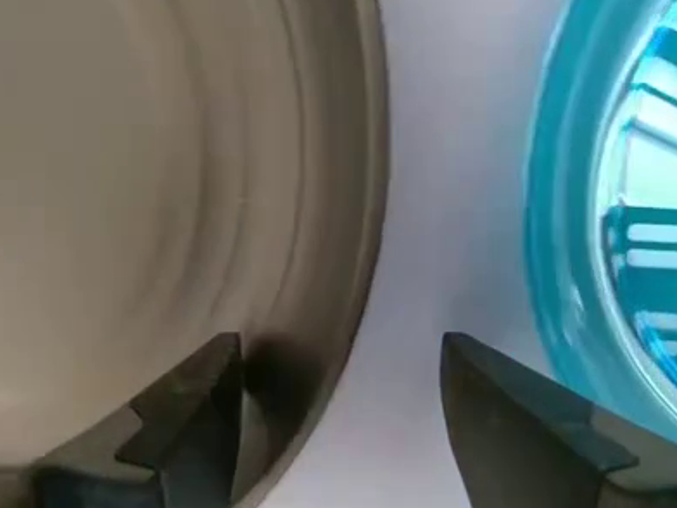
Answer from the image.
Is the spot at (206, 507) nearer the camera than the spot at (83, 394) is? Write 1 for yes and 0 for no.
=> 1
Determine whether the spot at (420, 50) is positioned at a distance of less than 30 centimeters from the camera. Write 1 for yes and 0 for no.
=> 1
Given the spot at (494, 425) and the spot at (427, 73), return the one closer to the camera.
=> spot at (494, 425)
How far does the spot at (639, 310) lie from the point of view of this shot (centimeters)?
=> 11.0
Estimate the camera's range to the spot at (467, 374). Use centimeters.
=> 9.6
